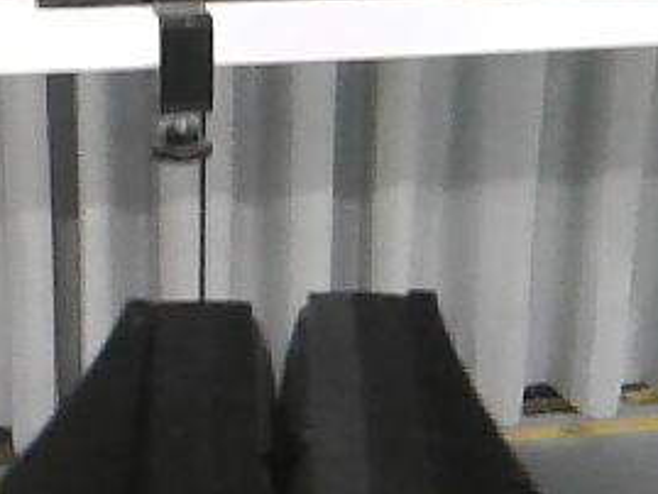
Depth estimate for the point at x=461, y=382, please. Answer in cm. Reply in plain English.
From the viewpoint of this photo, the point at x=461, y=382 is 10.0 centimeters away.

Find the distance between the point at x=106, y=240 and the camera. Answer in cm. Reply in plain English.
In camera coordinates, the point at x=106, y=240 has a depth of 146.1 centimeters.

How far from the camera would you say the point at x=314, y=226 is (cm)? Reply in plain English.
The distance between the lens and the point at x=314, y=226 is 151.8 centimeters.

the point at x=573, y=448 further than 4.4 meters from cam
Nope.

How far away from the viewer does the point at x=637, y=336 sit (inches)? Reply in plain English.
Along the camera's viewing axis, the point at x=637, y=336 is 70.2 inches out.

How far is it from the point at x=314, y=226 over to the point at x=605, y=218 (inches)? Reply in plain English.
The direct distance between the point at x=314, y=226 and the point at x=605, y=218 works out to 15.7 inches.

